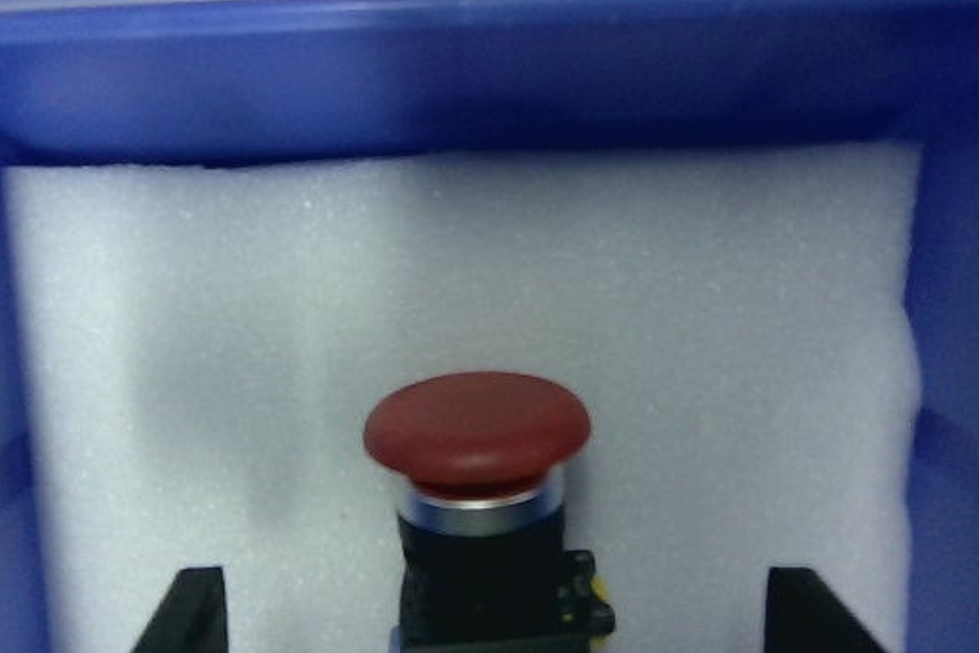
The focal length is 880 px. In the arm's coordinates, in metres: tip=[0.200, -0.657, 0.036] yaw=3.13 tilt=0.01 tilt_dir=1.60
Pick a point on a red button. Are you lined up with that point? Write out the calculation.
Red button: at (479, 438)
Going straight down, the gripper lands at: (503, 584)
Error right in the picture ≈ -0.004 m
Error up in the picture ≈ 0.033 m
Picture right, in the arm's axes = (cos(yaw), sin(yaw)) = (cos(3.13), sin(3.13)) = (-1.000, 0.012)
Picture up, in the arm's axes = (-sin(yaw), cos(yaw)) = (-0.012, -1.000)
Move = error right × picture right + error up × picture up = -0.004 × (-1.000, 0.012) + 0.033 × (-0.012, -1.000) = (0.004, -0.033) m
New position = tip + move = (0.200, -0.657) + (0.004, -0.033) = (0.204, -0.690) m
Distance to move = √(0.004² + (-0.033)²) = 0.033 m
Lined up (within 0.02 m)? 0.033 ≥ 0.02, so no
